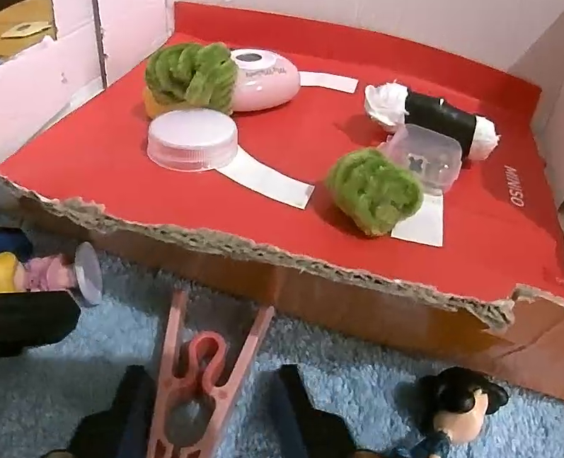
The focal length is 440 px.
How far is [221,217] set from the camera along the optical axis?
157 mm

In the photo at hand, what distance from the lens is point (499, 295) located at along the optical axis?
0.463 feet

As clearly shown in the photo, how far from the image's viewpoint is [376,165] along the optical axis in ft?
0.502

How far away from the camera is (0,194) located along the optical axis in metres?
0.125

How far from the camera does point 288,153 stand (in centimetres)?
19.5

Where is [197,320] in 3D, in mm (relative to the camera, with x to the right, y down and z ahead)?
(-26, 29, 133)

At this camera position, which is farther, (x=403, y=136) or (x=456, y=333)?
(x=403, y=136)

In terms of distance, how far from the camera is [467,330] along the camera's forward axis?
0.331 feet

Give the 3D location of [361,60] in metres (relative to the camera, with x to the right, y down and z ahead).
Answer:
(0.055, -0.110, 0.268)

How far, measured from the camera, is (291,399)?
101 mm

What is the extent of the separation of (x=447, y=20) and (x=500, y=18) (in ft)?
0.114

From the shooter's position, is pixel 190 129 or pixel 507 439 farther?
pixel 190 129

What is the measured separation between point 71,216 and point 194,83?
0.315 feet

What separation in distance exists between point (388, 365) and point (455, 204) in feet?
0.274

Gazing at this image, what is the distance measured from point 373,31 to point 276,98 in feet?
0.319

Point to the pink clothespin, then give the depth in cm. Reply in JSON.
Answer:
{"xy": [194, 403], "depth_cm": 11.3}

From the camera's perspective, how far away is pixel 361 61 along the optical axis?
0.269 metres

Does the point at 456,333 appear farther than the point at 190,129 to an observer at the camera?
No
